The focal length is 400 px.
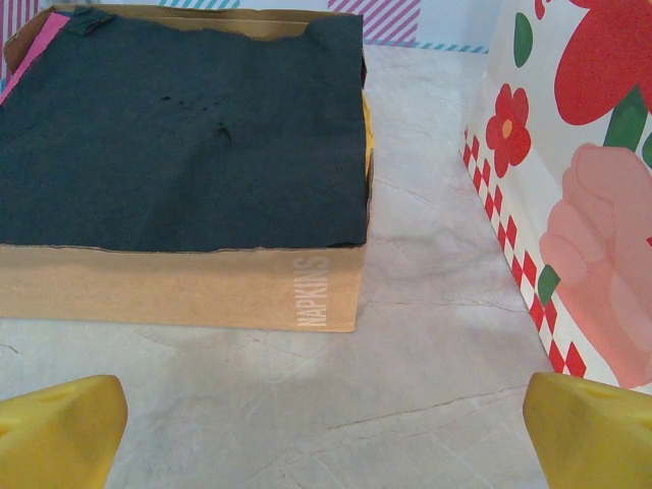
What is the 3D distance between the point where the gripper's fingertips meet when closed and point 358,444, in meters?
0.07

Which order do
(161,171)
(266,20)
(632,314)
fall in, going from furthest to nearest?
(266,20), (161,171), (632,314)

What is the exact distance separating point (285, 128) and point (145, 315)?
0.10m

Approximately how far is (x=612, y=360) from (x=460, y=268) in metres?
0.08

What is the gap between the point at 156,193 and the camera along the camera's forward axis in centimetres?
15.8

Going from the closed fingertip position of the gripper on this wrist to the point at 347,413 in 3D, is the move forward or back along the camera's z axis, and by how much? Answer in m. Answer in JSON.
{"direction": "forward", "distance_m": 0.060}

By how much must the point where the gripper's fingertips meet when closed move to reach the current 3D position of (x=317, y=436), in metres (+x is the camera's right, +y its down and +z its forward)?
(-0.002, 0.035, 0.055)

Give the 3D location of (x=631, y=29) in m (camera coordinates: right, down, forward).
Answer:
(0.090, -0.063, 0.115)

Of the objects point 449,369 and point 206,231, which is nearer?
point 206,231

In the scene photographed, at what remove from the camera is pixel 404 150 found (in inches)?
10.35

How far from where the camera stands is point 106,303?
16.0 cm

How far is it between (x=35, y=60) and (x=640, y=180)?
0.975 ft

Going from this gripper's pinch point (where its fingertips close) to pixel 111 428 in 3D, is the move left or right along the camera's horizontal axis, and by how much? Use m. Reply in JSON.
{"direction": "left", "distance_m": 0.047}

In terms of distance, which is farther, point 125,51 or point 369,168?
point 125,51

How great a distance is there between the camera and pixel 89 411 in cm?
8.1

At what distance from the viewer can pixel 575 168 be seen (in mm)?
143

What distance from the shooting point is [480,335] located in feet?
0.57

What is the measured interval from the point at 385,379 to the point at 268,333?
0.174ft

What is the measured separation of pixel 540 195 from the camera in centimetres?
16.6

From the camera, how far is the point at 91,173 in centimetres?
16.8

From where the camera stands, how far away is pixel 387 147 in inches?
10.45

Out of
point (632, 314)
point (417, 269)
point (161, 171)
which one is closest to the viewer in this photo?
point (632, 314)

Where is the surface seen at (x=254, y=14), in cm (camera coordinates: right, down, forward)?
(-4.4, -15.4, 26.5)

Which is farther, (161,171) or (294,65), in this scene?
(294,65)

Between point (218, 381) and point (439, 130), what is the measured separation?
0.715 feet

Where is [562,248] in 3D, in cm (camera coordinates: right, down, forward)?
(9.3, 0.1, 15.3)

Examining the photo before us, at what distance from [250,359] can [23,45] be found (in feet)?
0.78
